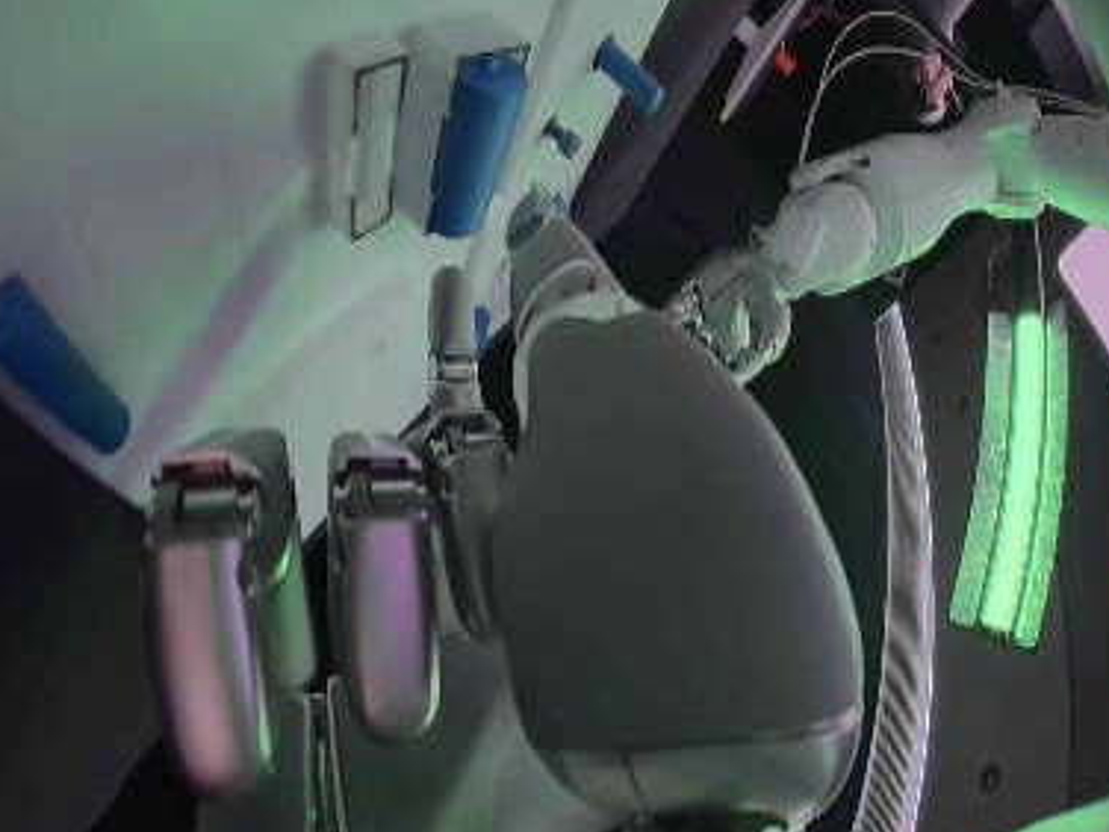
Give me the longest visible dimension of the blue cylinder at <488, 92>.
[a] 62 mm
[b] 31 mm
a
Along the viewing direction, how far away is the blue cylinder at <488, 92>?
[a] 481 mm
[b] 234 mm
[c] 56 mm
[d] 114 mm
d
